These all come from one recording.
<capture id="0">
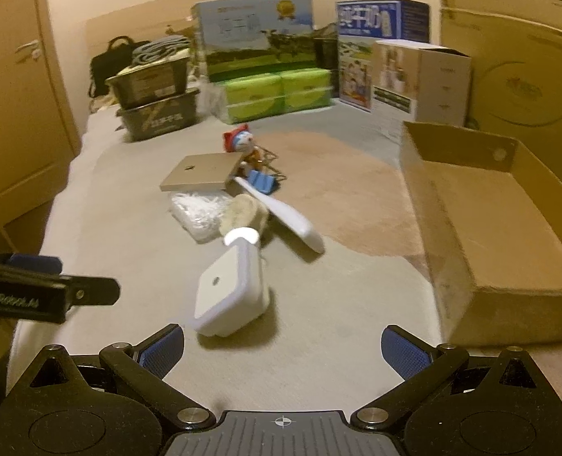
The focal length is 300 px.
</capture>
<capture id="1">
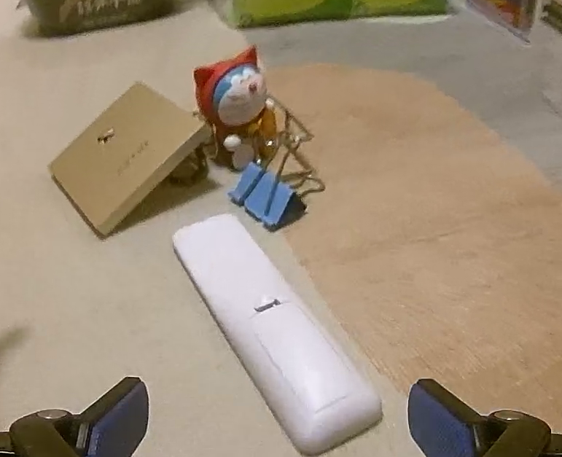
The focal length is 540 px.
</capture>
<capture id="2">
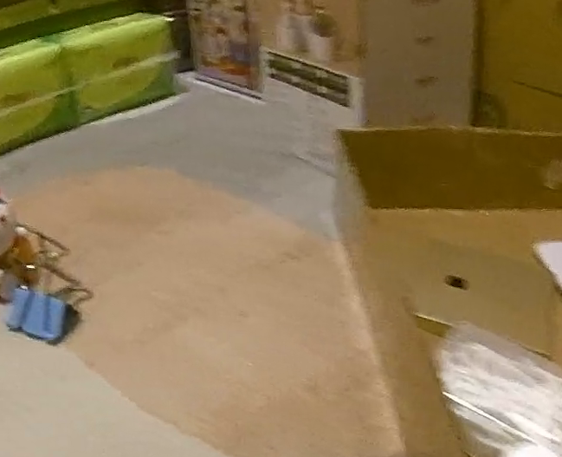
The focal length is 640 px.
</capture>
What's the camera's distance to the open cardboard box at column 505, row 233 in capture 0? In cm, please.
29.3
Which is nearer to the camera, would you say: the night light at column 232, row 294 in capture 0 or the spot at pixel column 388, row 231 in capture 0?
night light at column 232, row 294 in capture 0
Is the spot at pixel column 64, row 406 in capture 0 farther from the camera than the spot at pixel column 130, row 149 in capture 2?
nope
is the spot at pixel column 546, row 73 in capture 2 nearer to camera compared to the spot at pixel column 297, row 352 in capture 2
nope
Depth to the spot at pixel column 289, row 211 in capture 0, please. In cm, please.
29.3
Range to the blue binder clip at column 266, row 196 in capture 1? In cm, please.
30.7
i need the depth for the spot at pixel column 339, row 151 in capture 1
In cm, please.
36.4
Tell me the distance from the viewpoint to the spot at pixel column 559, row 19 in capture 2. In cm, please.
46.2
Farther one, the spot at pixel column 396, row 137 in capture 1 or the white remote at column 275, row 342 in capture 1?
spot at pixel column 396, row 137 in capture 1
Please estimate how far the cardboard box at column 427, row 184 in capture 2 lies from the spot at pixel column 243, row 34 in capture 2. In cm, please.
31.6
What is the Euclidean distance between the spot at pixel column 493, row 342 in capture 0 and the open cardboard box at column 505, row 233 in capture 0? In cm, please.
17.1
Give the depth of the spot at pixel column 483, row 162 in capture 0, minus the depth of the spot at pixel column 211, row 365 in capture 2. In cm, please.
7.8
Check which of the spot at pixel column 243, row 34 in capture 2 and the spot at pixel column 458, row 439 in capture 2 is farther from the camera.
spot at pixel column 243, row 34 in capture 2
